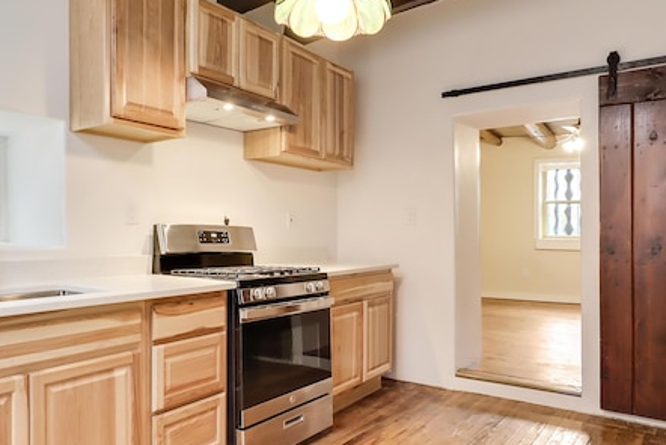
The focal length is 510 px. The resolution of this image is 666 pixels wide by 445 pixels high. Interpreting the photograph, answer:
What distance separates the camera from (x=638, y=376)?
122 inches

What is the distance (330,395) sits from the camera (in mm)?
2879

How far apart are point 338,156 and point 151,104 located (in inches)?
65.4

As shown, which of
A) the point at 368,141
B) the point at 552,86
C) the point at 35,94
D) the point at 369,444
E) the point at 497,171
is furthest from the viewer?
the point at 497,171

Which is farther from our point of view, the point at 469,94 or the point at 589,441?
the point at 469,94

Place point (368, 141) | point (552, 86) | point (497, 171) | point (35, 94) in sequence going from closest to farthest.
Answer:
point (35, 94)
point (552, 86)
point (368, 141)
point (497, 171)

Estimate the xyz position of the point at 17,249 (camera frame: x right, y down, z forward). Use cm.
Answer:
(-137, 12, 210)

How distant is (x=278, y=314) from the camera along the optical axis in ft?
8.20

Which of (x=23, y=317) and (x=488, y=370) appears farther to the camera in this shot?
(x=488, y=370)

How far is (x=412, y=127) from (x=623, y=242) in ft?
5.21

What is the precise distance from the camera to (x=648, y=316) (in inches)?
122

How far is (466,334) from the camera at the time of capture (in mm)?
4013

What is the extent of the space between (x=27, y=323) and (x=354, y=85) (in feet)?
10.4

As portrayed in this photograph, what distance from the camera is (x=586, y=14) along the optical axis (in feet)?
10.9

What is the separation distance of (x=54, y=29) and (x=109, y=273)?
117 cm

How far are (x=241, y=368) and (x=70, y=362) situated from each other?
0.83 meters

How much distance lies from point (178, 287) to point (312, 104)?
1.83 meters

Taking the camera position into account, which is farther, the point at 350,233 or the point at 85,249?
the point at 350,233

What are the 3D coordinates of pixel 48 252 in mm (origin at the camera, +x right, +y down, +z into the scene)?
(-1294, 137, 2222)

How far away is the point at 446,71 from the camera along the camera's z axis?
3.80 metres

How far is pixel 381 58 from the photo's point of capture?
4.07 metres

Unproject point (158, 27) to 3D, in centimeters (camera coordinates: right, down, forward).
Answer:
(-82, -91, 236)

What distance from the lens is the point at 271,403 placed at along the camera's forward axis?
2.45 meters
